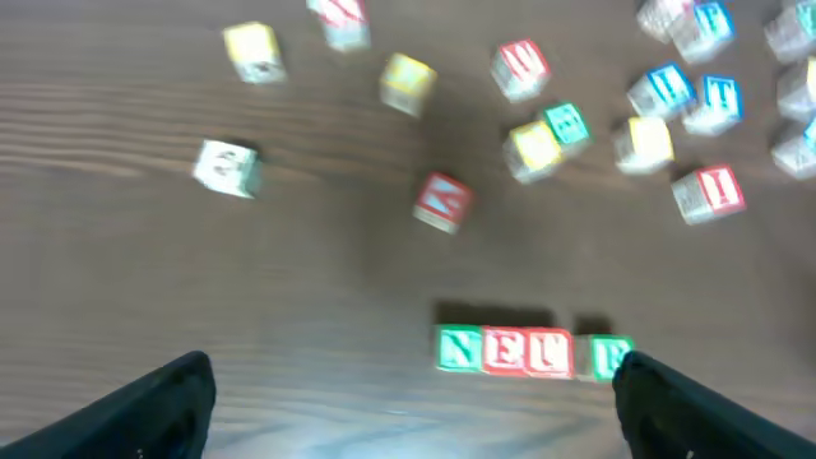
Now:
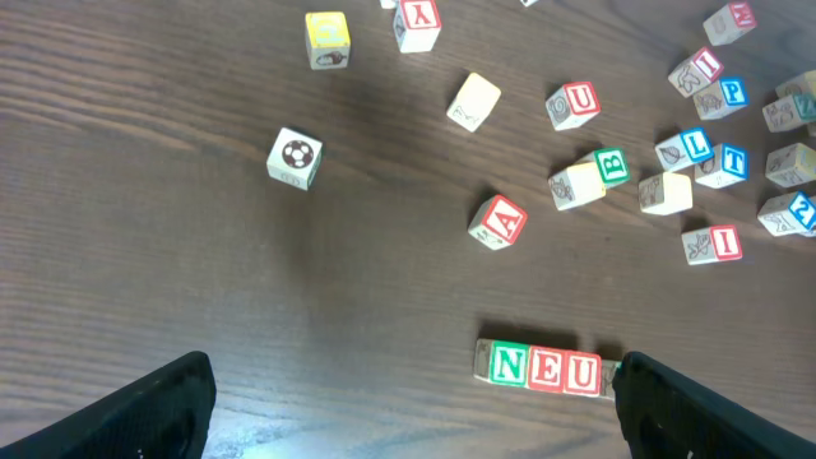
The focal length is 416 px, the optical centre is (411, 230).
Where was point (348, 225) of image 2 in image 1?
[290, 225]
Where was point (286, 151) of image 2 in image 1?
[215, 162]
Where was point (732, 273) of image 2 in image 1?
[740, 223]
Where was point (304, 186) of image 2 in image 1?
[242, 194]
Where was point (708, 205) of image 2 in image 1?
[701, 149]
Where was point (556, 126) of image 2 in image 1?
[505, 93]
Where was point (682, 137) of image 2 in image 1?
[650, 76]
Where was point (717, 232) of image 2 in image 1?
[706, 176]
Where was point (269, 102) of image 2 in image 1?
[208, 121]
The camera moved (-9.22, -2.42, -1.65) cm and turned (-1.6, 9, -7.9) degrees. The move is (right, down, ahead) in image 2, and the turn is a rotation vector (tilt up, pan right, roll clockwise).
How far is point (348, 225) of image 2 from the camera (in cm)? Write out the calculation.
In image 1: (290, 225)
Lens distortion: small
Without the rotation = (290, 225) rotated by (1.6, -9, 7.9) degrees = (218, 190)
Shift in x = 218 − 348 = -130 px
Pixels from centre = 218 − 411 = -193 px
Depth = (focal length × move right − pixels from centre × move ahead) ÷ shift = (416 × (-9.22) − (-193) × (-1.65)) ÷ (-130) = (-3835.52 − 318.45) ÷ (-130) = -4153.97 ÷ (-130) = 32.0 cm
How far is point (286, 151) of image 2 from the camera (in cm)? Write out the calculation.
In image 1: (215, 162)
Lens distortion: small
Without the rotation = (215, 162) rotated by (1.6, -9, 7.9) degrees = (140, 109)
Shift in x = 140 − 286 = -146 px
Pixels from centre = 140 − 411 = -271 px
Depth = (focal length × move right − pixels from centre × move ahead) ÷ shift = (416 × (-9.22) − (-271) × (-1.65)) ÷ (-146) = (-3835.52 − 447.15) ÷ (-146) = -4282.67 ÷ (-146) = 29.3 cm
